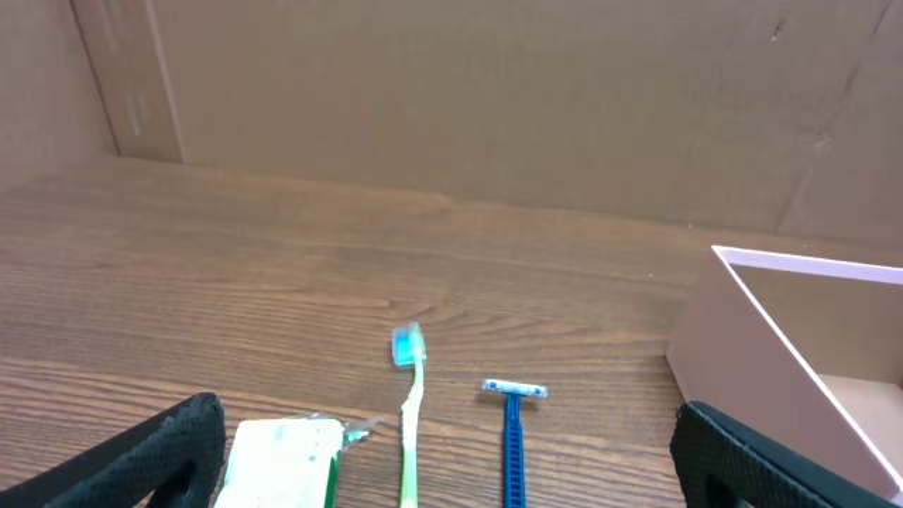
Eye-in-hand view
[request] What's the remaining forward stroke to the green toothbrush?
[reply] About 8.1 inches.
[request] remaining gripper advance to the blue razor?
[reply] About 6.6 inches along the axis.
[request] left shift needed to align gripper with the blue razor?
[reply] No
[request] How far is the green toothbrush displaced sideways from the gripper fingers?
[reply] Probably 1.3 inches left.
